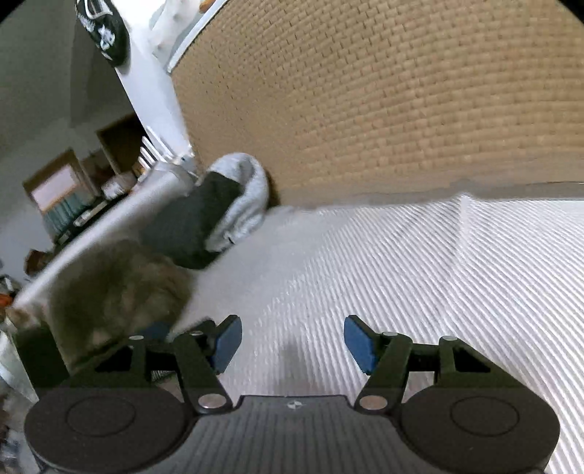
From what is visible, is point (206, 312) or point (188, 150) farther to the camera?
point (188, 150)

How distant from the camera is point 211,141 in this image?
54.7 centimetres

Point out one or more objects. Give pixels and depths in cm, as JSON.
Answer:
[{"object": "dark charcoal panel", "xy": [204, 215], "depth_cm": 42.6}]

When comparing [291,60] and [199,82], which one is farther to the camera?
[199,82]

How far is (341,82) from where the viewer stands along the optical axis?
11.62 inches

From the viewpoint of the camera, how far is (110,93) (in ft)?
8.491

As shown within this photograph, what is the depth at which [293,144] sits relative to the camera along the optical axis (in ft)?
1.323

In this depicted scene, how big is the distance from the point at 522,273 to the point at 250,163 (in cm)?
44.2

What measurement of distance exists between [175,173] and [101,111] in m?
3.729

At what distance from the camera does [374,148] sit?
317mm

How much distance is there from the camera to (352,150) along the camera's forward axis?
13.38 inches

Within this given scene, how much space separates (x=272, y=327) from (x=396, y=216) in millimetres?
180

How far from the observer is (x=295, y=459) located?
0.041 metres

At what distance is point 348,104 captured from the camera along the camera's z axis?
0.307m

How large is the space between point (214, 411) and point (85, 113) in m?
4.232

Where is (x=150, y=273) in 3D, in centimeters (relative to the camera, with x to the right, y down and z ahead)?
(-18.5, 2.4, 32.0)

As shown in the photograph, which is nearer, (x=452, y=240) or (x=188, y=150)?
(x=452, y=240)

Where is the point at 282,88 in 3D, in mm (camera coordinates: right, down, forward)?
(-15, -256, 359)
